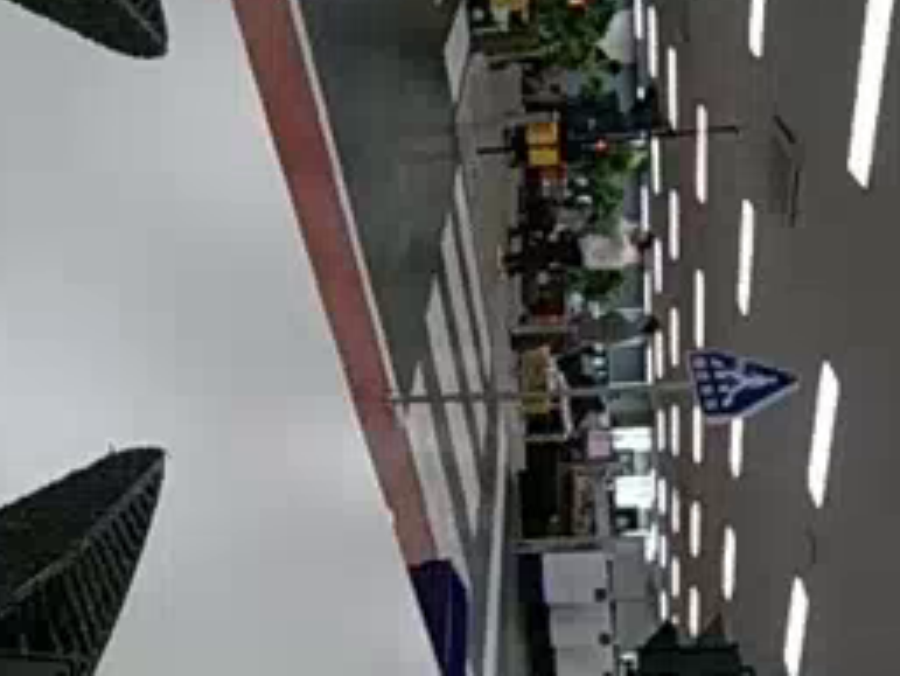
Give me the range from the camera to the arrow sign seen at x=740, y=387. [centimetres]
359.5 cm
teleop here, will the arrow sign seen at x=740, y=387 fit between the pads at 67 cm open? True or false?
true
